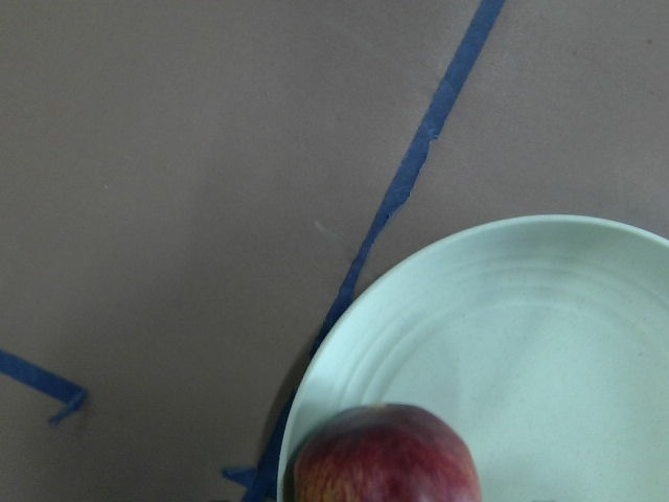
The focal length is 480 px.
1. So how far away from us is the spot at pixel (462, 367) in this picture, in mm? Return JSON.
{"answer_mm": 224}
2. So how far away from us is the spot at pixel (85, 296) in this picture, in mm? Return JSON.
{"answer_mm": 224}
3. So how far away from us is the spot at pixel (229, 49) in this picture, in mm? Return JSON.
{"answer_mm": 226}
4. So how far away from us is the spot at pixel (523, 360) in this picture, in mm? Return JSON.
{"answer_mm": 226}
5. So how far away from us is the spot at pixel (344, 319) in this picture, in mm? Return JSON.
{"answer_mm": 195}
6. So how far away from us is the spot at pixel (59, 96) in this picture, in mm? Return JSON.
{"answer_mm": 224}
